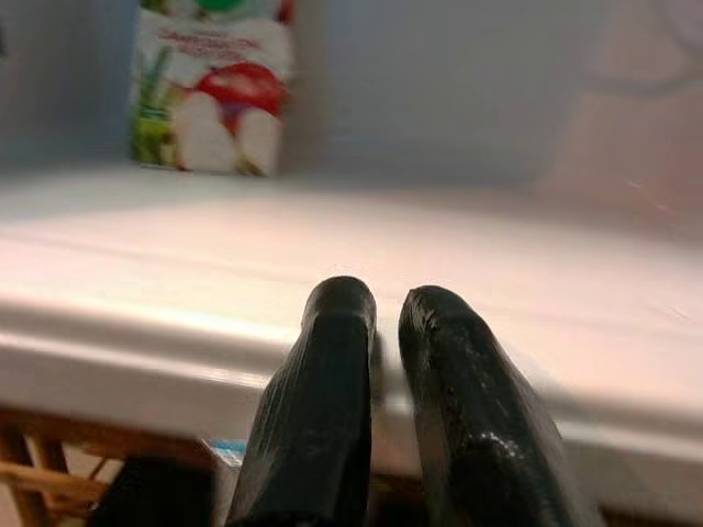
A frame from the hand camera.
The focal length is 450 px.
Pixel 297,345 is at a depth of 0.074 meters.
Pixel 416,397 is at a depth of 0.080 meters.
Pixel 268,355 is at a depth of 0.107 meters.
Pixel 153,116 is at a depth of 0.214 meters.
